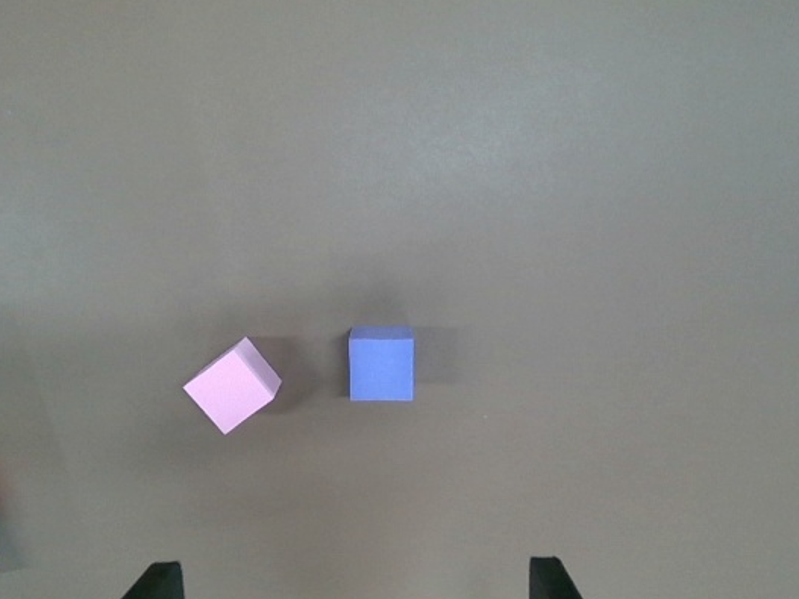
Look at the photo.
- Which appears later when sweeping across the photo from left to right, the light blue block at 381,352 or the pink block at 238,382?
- The light blue block
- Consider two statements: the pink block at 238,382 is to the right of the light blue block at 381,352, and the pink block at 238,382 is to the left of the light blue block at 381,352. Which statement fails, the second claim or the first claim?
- The first claim
